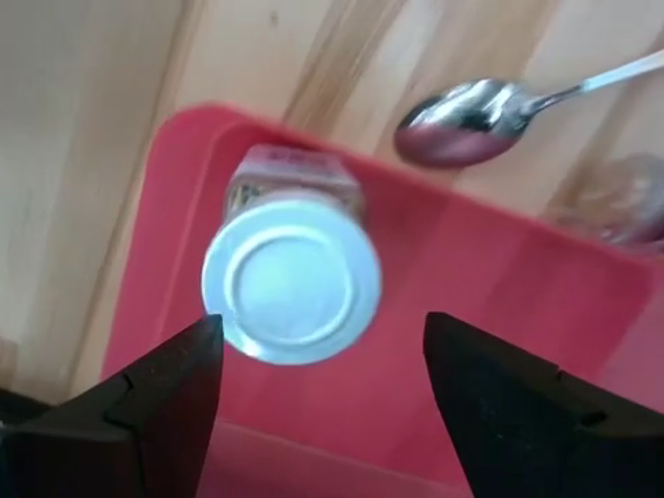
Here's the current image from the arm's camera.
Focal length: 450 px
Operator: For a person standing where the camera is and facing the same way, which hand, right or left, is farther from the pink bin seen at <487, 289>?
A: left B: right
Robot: A
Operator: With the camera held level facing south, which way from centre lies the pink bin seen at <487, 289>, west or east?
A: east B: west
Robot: B
